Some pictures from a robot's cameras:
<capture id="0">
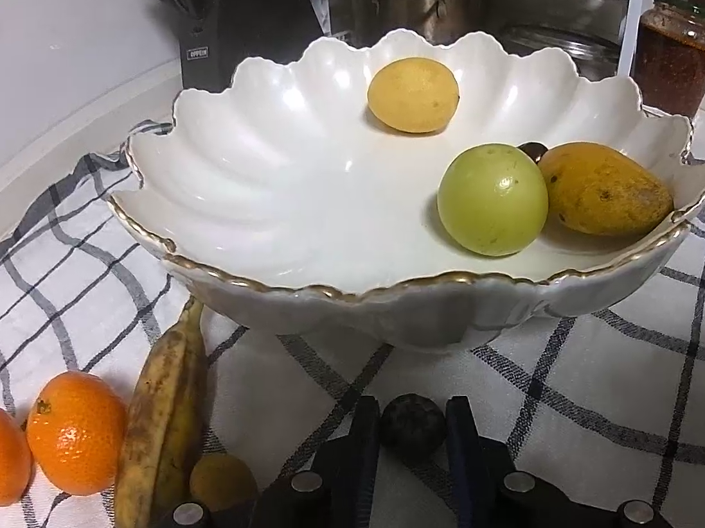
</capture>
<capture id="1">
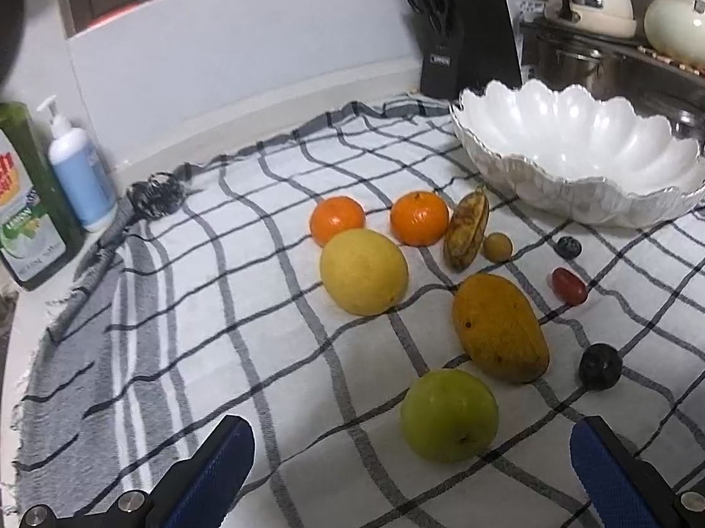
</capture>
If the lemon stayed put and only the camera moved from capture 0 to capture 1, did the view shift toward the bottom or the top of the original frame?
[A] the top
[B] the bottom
A
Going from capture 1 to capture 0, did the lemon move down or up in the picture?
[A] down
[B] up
B
